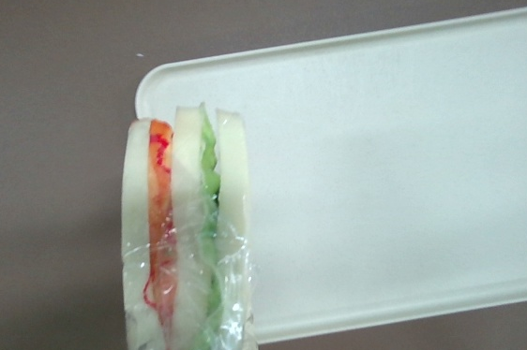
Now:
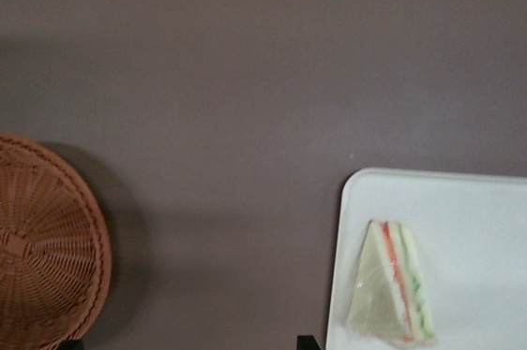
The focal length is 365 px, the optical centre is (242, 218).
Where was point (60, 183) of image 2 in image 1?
out of view
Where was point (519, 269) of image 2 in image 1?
[398, 165]
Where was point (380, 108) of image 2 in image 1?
out of view
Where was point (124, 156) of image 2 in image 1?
out of view
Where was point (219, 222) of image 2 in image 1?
out of view
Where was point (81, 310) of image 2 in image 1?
out of view
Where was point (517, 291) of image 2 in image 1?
[402, 194]
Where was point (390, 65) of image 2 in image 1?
out of view
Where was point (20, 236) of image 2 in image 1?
out of view
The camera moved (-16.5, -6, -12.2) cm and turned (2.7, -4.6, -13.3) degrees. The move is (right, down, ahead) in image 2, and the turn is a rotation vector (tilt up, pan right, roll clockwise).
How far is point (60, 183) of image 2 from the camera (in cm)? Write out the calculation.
Match in image 1: out of view, so can't triangulate
Depth: about 47.0 cm
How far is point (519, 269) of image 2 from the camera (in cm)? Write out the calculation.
Match in image 1: (398, 165)
Lens distortion: small
Corrected for the turn = (398, 165) rotated by (-2.7, 4.6, 13.3) degrees = (440, 223)
Parallax in x = 440 - 519 = -79 px
Pixels from centre = 440 - 242 = 198 px
Depth = (focal length * move right - pixels from centre * move ahead) / parallax = (365 * (-16.5) - 198 * (-12.2)) / (-79) = (-6022.5 - (-2415.6)) / (-79) = -3606.9 / (-79) = 45.7 cm
